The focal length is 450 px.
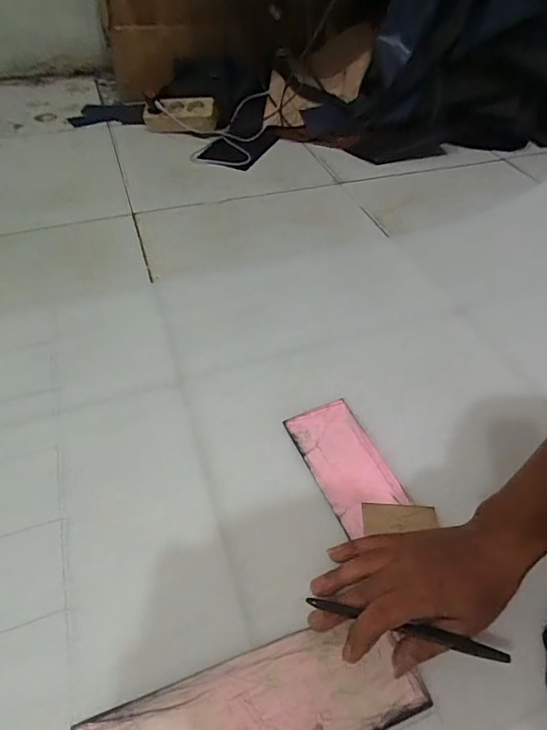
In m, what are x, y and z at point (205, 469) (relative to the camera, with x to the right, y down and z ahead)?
(-0.071, 0.109, 0.467)

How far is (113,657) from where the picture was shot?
0.350 m

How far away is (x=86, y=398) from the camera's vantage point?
51.5 cm

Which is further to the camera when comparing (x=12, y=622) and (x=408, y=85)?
(x=408, y=85)

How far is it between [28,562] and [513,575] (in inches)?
15.82

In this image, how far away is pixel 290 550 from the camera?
0.407 meters

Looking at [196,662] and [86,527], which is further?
[86,527]

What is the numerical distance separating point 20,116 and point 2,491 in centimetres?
93.1

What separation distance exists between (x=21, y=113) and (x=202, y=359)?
0.867 meters

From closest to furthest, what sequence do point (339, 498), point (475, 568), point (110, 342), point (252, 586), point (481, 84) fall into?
point (475, 568) < point (252, 586) < point (339, 498) < point (110, 342) < point (481, 84)

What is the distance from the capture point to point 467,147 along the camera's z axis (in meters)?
0.959

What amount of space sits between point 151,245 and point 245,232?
0.151m

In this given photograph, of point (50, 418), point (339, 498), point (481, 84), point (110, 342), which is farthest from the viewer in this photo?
point (481, 84)

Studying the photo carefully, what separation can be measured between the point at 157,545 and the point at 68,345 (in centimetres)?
28.0

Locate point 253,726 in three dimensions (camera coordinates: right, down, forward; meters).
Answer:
(-0.014, 0.260, 0.323)

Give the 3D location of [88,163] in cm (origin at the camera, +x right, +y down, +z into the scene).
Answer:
(-36.7, -39.9, 88.7)

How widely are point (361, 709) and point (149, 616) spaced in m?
0.179

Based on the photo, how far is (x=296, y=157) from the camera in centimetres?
90.3

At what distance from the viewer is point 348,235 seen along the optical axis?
2.470 ft

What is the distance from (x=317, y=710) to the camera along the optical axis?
0.331 m

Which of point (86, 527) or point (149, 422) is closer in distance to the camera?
point (86, 527)

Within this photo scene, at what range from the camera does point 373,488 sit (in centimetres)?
44.3

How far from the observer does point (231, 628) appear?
0.365 m
